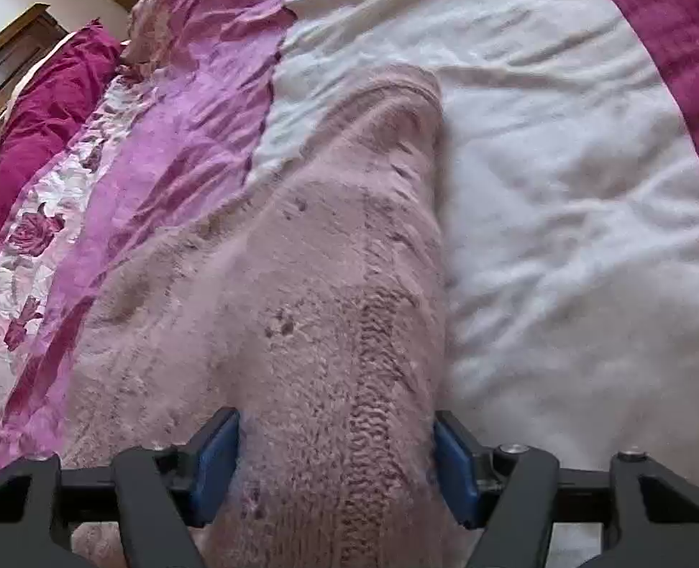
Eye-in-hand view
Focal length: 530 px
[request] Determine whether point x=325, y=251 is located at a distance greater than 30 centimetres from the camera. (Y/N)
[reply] N
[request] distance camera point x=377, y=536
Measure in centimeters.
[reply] 11.9 centimetres, roughly.
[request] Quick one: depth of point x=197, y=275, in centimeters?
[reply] Close to 28.4 centimetres.
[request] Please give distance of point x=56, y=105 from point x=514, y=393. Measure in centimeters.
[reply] Straight line: 128.5 centimetres.
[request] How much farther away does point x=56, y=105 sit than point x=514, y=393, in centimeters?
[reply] Approximately 93.7 centimetres.
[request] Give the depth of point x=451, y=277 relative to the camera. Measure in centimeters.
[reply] Around 20.4 centimetres.
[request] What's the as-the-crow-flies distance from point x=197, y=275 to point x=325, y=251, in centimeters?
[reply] The distance is about 13.7 centimetres.
